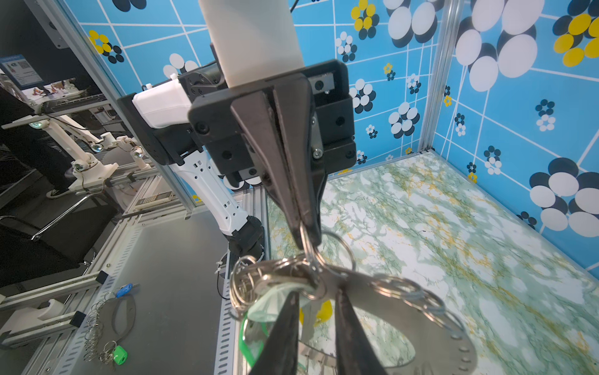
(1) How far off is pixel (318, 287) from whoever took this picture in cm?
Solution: about 9.2 cm
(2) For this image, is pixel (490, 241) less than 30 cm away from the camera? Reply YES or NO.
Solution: NO
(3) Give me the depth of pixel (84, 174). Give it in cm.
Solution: about 100.9 cm
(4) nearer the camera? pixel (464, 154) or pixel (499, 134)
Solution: pixel (499, 134)
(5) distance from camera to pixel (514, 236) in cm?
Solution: about 56.1 cm
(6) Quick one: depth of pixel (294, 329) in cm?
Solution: about 7.5 cm
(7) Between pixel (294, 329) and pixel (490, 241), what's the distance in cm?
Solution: about 68.5 cm
